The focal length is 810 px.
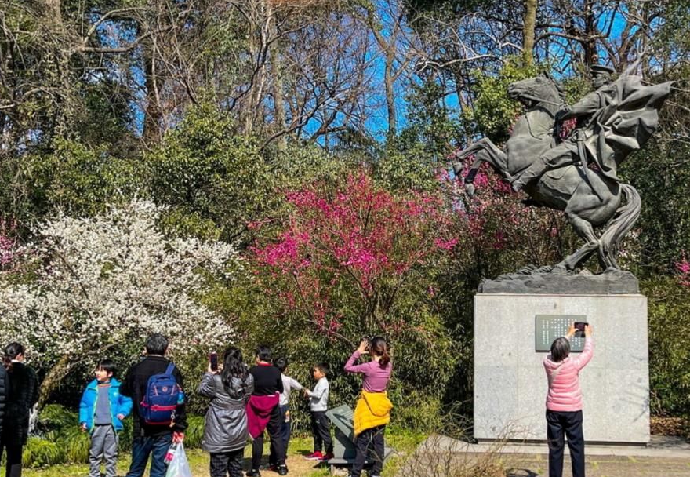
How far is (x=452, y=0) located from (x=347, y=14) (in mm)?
4396

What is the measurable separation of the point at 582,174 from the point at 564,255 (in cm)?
377

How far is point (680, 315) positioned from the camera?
11.6 m

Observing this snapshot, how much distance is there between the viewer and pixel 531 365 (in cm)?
940

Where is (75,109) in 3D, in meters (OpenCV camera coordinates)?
(-5.89, -2.82, 17.64)

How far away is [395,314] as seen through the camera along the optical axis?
38.8 feet

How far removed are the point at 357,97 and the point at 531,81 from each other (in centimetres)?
1710

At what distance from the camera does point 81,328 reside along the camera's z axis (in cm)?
1037

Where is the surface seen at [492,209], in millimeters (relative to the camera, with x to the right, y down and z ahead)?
(2512, -486, 13806)

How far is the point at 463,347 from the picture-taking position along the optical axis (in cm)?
1199

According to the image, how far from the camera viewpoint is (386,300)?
1174 centimetres

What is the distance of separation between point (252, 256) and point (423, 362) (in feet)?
12.2

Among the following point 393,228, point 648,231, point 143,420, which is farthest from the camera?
point 648,231

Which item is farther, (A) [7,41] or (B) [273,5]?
(B) [273,5]

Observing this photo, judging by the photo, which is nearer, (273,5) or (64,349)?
(64,349)

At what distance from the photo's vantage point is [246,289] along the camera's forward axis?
1213cm

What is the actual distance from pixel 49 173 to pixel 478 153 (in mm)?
9706

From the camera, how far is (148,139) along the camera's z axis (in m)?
22.3

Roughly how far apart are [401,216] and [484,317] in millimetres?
2917

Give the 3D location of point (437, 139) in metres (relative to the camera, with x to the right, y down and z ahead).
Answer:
(2.42, -2.58, 21.11)

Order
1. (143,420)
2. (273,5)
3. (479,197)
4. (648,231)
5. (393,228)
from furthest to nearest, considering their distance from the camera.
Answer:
(273,5)
(648,231)
(479,197)
(393,228)
(143,420)

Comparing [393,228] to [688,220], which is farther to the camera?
[688,220]

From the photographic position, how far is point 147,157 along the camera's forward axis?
15966 mm
